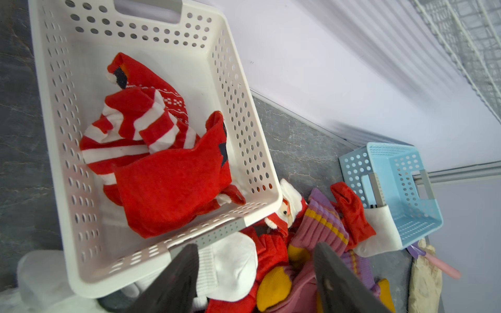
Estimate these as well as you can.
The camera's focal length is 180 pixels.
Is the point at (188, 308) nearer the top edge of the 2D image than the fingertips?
No.
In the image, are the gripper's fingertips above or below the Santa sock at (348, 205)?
Below.
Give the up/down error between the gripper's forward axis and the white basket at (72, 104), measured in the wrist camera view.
Up 47 mm.
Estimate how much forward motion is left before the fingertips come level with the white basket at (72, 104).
~131 mm.
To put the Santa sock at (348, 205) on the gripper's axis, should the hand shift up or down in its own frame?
Down.
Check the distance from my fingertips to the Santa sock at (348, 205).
~312 mm.
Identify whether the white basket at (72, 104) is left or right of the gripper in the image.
Left.
